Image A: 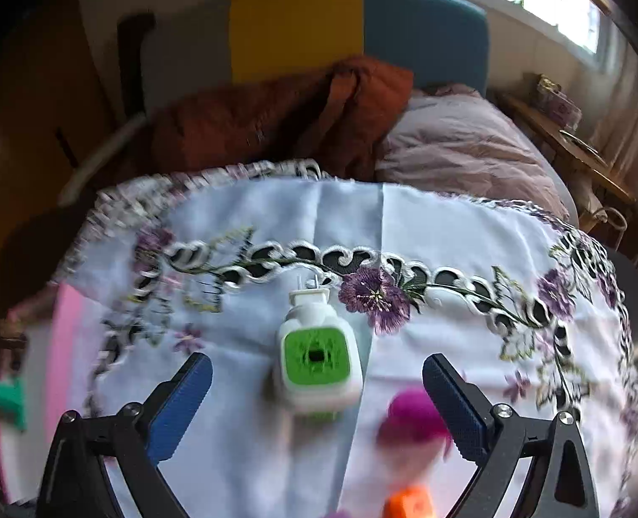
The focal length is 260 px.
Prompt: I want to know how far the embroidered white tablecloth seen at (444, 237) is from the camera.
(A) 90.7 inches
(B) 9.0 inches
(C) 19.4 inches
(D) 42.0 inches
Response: B

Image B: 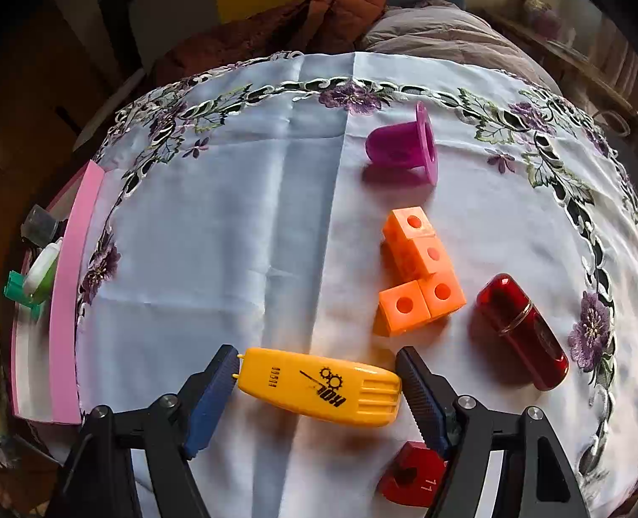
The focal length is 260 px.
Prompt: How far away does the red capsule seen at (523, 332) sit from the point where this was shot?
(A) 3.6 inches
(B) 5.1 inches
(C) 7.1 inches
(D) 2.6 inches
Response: A

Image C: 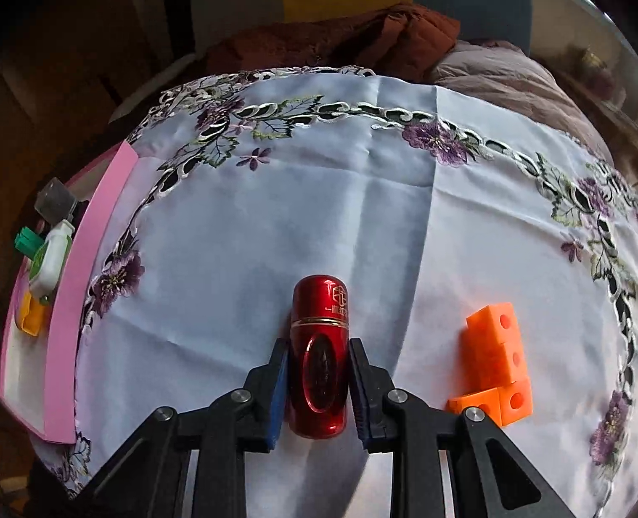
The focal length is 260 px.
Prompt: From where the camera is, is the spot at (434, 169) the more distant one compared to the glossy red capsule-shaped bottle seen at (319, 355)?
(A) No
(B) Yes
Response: B

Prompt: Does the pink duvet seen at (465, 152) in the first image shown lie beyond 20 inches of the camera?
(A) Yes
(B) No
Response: B

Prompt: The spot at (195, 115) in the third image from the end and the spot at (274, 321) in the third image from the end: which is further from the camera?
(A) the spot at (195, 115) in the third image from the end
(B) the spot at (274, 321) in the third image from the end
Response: A

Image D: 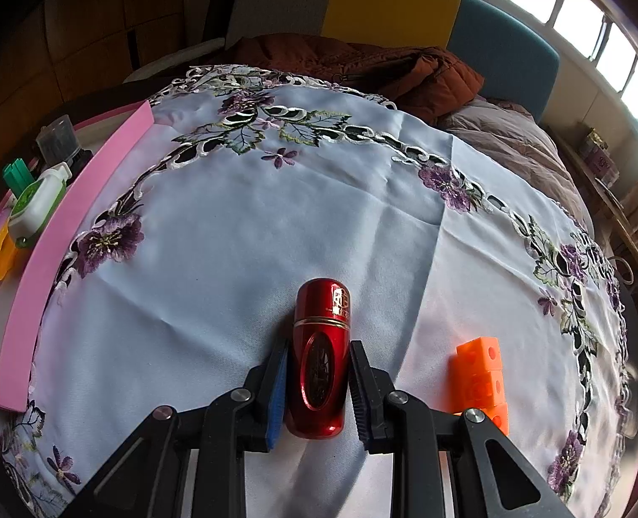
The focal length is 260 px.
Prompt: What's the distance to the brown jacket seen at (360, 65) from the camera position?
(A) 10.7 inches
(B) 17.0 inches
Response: B

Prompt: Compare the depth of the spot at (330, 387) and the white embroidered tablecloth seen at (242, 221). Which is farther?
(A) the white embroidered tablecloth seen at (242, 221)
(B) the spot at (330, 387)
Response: A

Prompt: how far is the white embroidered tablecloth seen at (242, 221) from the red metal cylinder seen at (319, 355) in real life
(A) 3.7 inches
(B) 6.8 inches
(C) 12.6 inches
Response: A

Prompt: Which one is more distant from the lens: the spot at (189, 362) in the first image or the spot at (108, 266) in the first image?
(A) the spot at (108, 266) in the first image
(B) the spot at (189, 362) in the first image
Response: A

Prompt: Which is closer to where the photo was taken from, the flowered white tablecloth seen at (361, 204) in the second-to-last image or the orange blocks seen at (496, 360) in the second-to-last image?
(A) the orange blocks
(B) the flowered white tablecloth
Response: A

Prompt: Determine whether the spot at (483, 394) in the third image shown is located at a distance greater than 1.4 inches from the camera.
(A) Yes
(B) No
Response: A

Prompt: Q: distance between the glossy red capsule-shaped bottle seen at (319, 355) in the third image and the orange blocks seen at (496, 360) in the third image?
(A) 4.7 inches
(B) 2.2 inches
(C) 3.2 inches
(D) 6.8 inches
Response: C

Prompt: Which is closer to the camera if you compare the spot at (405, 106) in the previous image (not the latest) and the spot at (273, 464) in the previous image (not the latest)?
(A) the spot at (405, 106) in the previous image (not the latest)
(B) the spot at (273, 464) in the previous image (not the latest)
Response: B

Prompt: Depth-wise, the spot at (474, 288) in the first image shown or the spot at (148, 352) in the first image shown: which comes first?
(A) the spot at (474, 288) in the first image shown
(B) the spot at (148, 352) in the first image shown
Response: B

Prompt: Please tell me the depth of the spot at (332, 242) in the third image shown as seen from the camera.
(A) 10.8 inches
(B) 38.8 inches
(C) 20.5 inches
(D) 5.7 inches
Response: D

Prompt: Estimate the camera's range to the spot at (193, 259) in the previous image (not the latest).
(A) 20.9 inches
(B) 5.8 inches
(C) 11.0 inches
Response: B

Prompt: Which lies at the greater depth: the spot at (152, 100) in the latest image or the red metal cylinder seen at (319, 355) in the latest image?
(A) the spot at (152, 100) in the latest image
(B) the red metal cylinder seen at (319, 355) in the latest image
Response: A

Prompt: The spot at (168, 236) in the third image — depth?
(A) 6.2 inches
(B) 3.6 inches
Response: A

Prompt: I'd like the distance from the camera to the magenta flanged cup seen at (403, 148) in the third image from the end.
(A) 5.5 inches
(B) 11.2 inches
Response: A

